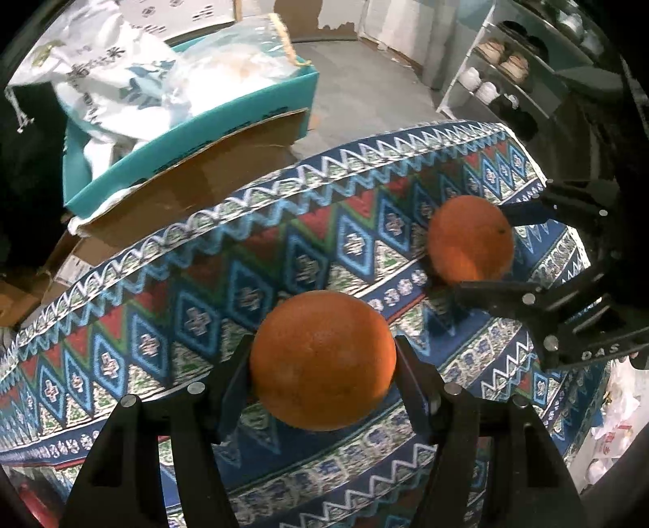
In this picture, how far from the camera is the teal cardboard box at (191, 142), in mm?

Around 221 mm

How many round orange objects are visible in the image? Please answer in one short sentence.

There are two round orange objects.

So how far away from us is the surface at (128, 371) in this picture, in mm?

Around 109 mm

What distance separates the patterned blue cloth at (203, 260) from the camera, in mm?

Around 127 mm

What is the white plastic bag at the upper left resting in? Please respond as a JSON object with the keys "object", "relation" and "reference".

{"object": "white plastic bag", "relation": "in", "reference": "teal box"}

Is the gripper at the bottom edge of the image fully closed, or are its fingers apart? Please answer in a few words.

Open, with fingers apart.

